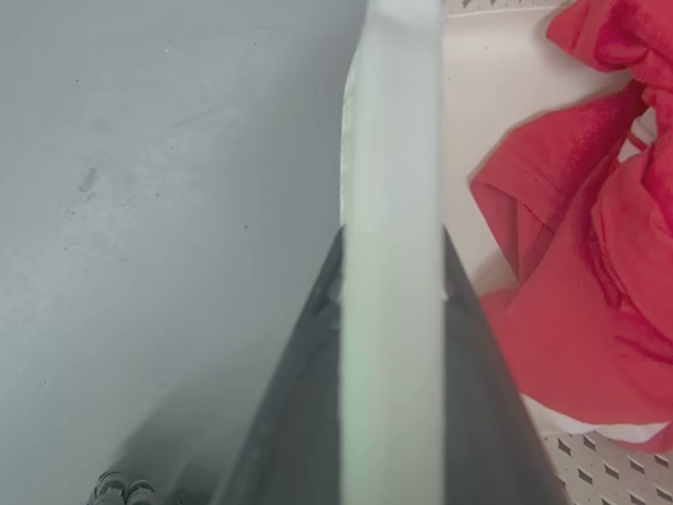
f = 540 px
- Find the distance between the point at (285, 119) and the camera. In metres, please.
- roughly 0.268 m
- Find the distance between the point at (26, 26) and the camera. In metres, please.
- roughly 0.257 m
- Find the distance between the point at (62, 14) and the camera. In metres, please.
- roughly 0.257 m
- Find the distance between the point at (645, 312) and the camera. In metres, please.
- roughly 0.204 m
- Find the distance between the point at (70, 191) and the camera. In metres, please.
- roughly 0.270 m
- Find the distance between the point at (495, 37) and the camera. In metres, please.
- roughly 0.235 m
- Give me the depth of the point at (223, 353). In metres, please.
- roughly 0.289 m
